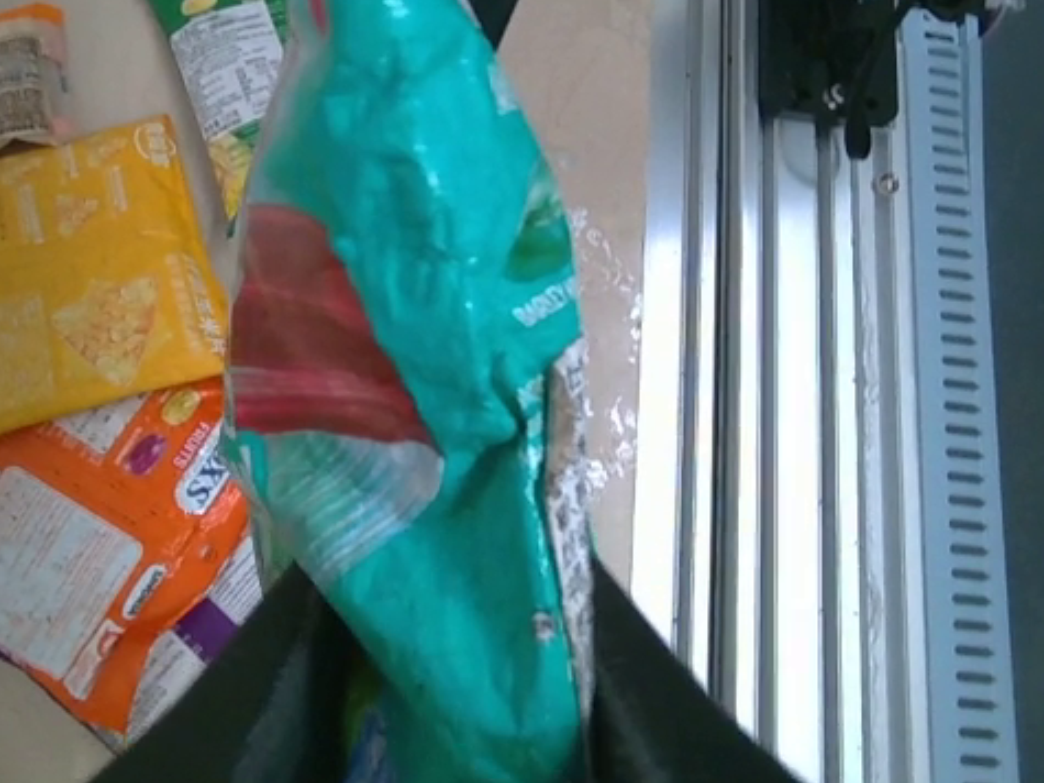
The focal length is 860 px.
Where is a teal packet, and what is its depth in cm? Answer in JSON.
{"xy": [407, 375], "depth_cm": 6.0}
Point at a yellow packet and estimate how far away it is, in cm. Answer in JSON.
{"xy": [47, 287], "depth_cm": 34.5}
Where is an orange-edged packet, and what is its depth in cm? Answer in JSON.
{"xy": [75, 533], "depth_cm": 32.2}
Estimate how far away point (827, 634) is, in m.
0.38
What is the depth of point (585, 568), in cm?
6.2
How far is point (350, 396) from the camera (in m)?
0.07
